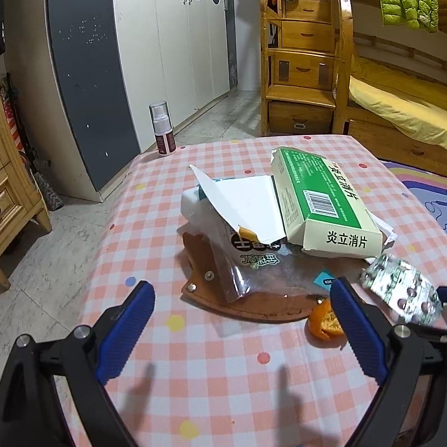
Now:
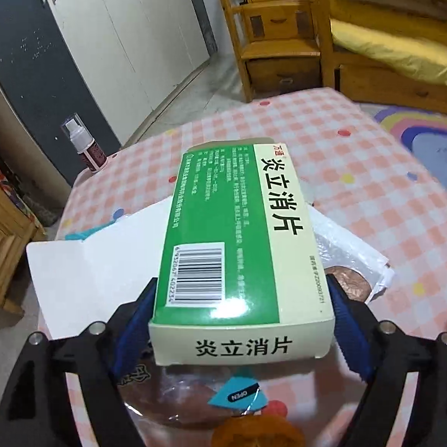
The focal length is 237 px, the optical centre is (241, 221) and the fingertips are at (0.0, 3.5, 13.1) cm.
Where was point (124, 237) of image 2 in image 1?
[242, 187]
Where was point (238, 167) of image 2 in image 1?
[319, 165]
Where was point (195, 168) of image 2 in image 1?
[294, 159]
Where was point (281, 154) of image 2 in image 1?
[337, 167]
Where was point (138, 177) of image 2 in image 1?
[214, 166]
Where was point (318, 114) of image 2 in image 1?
[345, 151]
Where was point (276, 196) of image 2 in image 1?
[342, 183]
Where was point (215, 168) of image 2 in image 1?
[306, 162]
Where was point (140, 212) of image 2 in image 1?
[248, 178]
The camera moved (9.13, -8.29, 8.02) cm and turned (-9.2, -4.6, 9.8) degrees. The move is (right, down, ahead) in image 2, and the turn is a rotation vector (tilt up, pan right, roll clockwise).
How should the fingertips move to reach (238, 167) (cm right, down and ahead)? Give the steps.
Same point in image 1: (319, 165)
Lens distortion: small
Corrected for the turn = (319, 165) rotated by (9.2, 4.6, -9.8) degrees = (331, 105)
Parallax in x = 331 - 238 = 93 px
Pixels from centre = 331 - 241 = 90 px
Depth = (focal length * move right - pixels from centre * move ahead) / parallax = (237 * 9.13 - 90 * 8.02) / 93 = (2163.81 - 721.8) / 93 = 1442.01 / 93 = 15.5 cm
Right of the camera = (x - centre x) * depth / focal length = (238 - 241) * 15.5 / 237 = -0.2 cm
Down from the camera = (y - centre y) * depth / focal length = (167 - 221) * 15.5 / 237 = -3.5 cm
From the fingertips = (right, down, depth) - fingertips = (-0.2, -3.5, 15.5) - (0.0, 3.5, 13.1) = (-0.2, -7.0, 2.4) cm
Between the fingers? no
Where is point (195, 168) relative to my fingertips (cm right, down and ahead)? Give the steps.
Same point in image 1: (294, 159)
Lens distortion: small
Corrected for the turn = (294, 159) rotated by (9.2, 4.6, -9.8) degrees = (302, 104)
Parallax in x = 302 - 195 = 107 px
Pixels from centre = 302 - 241 = 61 px
Depth = (focal length * move right - pixels from centre * move ahead) / parallax = (237 * 9.13 - 61 * 8.02) / 107 = (2163.81 - 489.22) / 107 = 1674.59 / 107 = 15.7 cm
Right of the camera = (x - centre x) * depth / focal length = (195 - 241) * 15.7 / 237 = -3.0 cm
Down from the camera = (y - centre y) * depth / focal length = (168 - 221) * 15.7 / 237 = -3.5 cm
From the fingertips = (right, down, depth) - fingertips = (-3.0, -3.5, 15.7) - (0.0, 3.5, 13.1) = (-3.0, -7.0, 2.6) cm
Between the fingers? no
